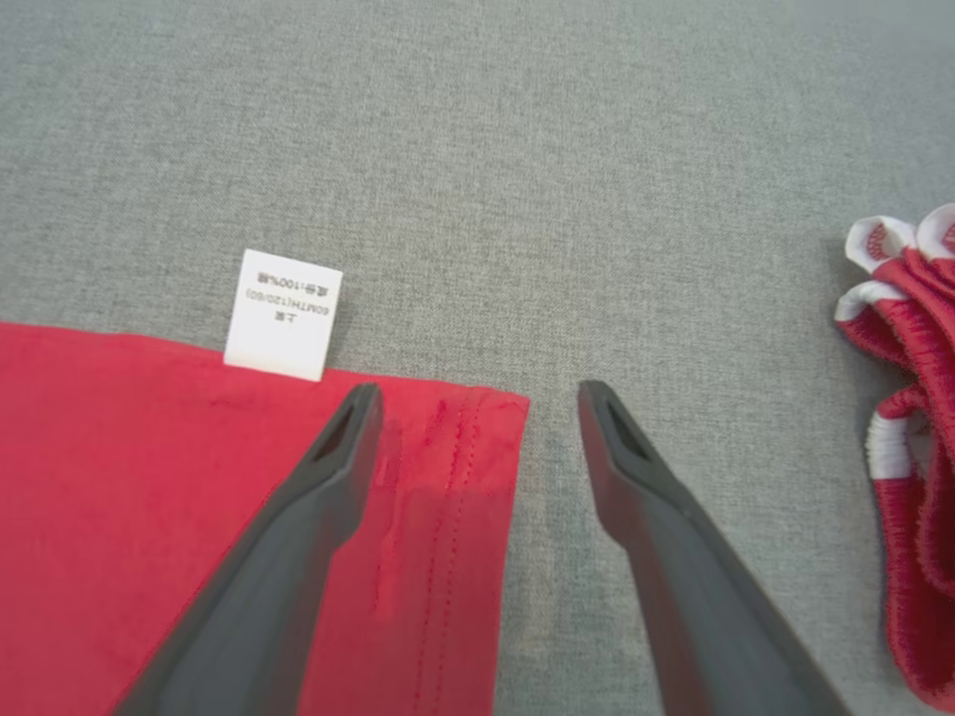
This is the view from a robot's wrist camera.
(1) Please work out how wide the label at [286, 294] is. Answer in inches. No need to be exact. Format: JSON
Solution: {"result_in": 1}
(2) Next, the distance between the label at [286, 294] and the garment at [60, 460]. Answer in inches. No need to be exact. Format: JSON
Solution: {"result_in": 3}
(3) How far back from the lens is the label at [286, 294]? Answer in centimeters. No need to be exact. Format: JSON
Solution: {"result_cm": 13}
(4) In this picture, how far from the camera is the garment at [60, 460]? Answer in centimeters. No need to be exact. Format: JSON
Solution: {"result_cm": 13}
